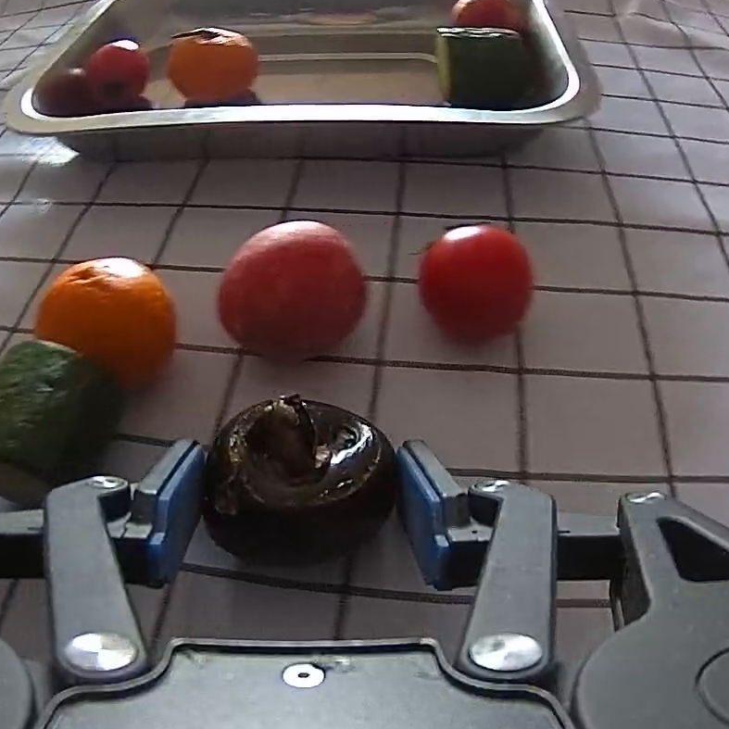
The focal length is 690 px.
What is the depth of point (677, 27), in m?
0.36
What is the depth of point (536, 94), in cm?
28.3
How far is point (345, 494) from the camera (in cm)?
12.1
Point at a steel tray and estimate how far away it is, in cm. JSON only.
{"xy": [290, 137], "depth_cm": 26.4}
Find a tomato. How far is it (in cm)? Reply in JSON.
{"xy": [475, 281], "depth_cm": 18.6}
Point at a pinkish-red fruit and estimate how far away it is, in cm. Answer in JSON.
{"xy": [290, 290], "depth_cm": 17.9}
